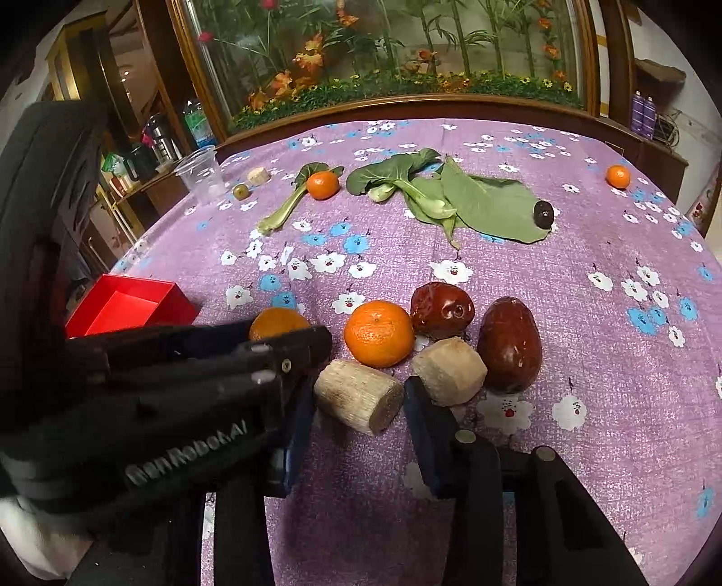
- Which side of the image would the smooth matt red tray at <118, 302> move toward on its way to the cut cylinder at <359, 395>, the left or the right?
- Right.
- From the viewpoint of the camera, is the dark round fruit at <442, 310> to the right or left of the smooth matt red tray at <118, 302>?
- Right.
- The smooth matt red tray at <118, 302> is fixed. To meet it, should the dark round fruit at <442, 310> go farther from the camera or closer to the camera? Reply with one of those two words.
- Farther.
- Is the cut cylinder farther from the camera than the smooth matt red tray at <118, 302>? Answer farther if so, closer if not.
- Closer.
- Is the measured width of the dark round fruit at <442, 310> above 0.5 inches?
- Yep.
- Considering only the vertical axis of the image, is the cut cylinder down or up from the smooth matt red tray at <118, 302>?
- Down.
